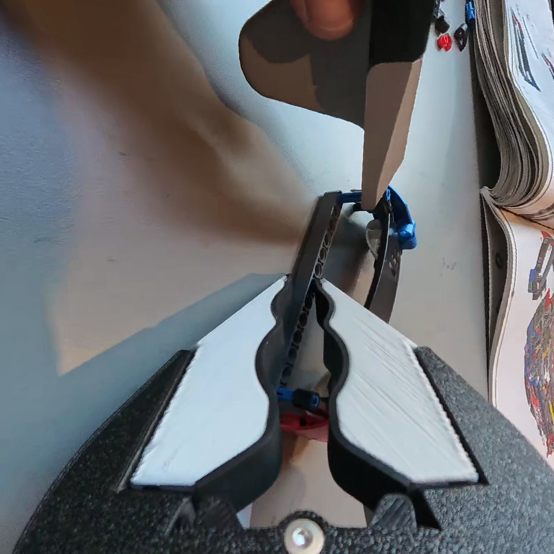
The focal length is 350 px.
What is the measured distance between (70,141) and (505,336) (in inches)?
11.75

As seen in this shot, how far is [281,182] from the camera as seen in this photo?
16.3 centimetres

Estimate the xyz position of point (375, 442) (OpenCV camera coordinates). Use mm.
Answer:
(20, 34, 65)

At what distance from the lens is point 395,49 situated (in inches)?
4.01

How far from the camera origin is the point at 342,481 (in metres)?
0.070

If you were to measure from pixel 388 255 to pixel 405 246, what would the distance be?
0.75 inches

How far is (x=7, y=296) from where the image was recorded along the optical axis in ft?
0.337

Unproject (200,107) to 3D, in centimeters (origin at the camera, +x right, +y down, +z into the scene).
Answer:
(-2.8, -6.4, 14.6)

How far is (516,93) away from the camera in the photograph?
0.258 m

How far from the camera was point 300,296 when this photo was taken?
0.150m

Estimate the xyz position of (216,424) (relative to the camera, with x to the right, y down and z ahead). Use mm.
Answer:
(-13, 32, 72)

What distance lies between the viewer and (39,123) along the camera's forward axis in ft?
0.376

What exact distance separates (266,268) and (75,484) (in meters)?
0.103

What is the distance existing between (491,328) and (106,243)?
0.270 metres

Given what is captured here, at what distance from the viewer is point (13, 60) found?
0.114 metres

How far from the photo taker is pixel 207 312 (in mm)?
134

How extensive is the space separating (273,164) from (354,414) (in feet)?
0.396
